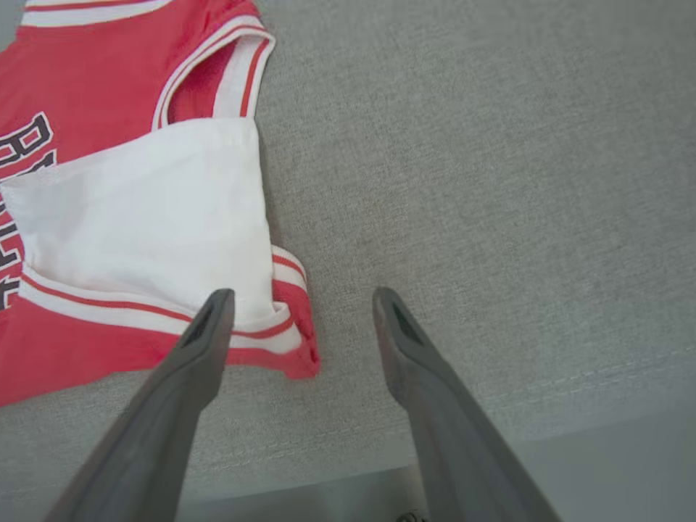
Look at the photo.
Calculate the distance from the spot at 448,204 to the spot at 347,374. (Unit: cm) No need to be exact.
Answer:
9 cm
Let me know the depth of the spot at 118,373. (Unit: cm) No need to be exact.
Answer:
17 cm
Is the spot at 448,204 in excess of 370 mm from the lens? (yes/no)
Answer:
No
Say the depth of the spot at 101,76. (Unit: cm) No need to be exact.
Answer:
19 cm
